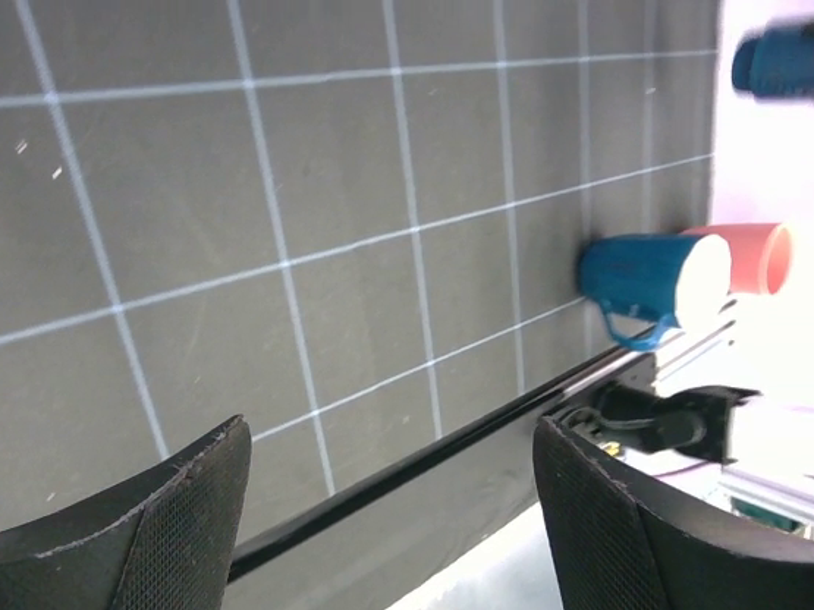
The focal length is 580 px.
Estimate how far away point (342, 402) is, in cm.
42.5
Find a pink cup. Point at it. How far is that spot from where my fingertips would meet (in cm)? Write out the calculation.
Where the fingertips would meet: at (390, 425), depth ≈ 14.9 cm
Pink cup: at (757, 254), depth ≈ 57.8 cm
Forward = object depth − fingertip depth = 57.8 − 14.9 = 42.9 cm
Right of the fingertips ≈ 36.2 cm
Down from the fingertips ≈ -12.0 cm
Distance = √(forward² + right² + down²) = √(42.9² + 36.2² + (-12.0)²) = 57.4 cm
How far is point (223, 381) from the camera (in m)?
0.365
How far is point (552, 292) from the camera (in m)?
0.546
